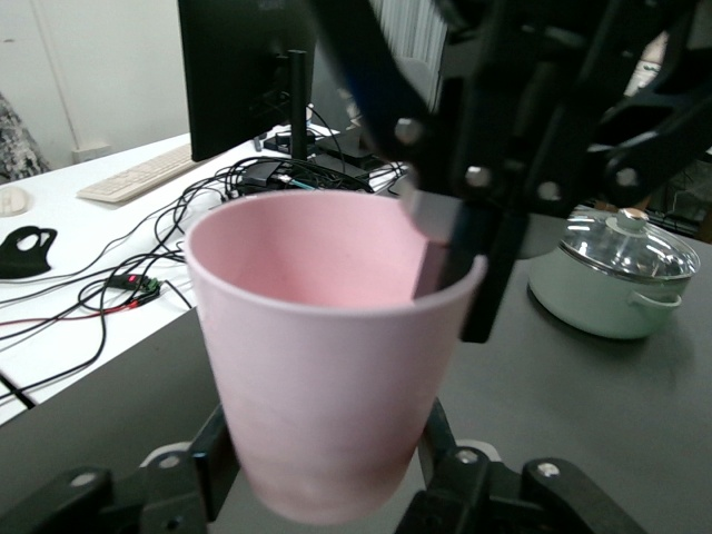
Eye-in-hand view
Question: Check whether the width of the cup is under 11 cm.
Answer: Yes.

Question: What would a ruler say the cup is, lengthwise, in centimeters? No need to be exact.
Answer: 9 cm.

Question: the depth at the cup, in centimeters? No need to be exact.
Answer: 8 cm.

